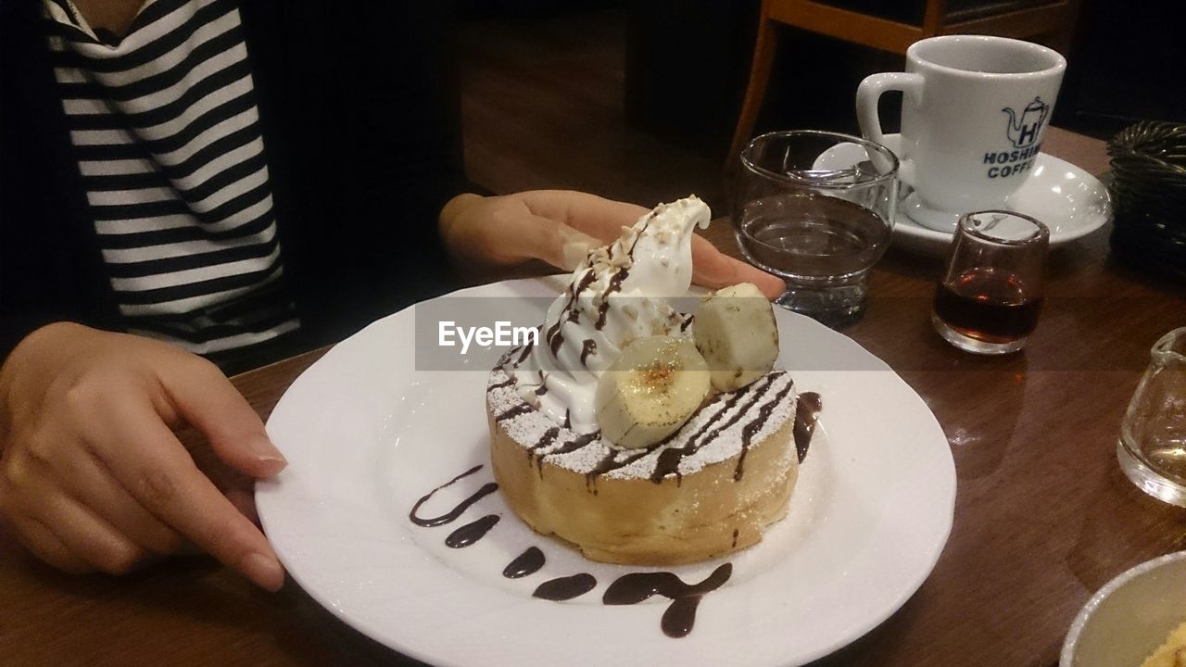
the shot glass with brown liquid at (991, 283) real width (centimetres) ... 4.6
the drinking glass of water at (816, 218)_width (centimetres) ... 7.8
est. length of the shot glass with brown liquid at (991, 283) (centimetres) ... 6.5
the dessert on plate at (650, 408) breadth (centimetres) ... 12.6
